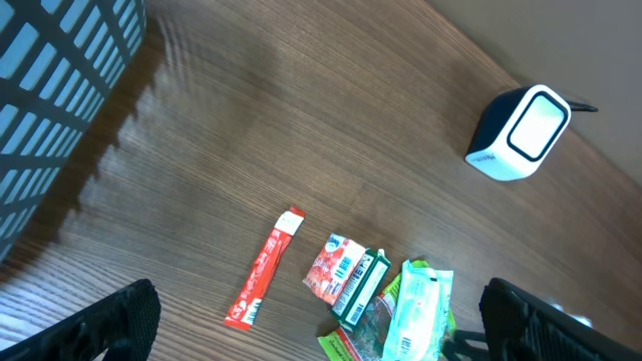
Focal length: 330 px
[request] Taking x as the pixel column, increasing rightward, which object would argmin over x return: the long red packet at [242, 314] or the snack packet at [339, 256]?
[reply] The long red packet
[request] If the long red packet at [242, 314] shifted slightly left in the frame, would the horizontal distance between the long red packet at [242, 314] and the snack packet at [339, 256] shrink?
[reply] No
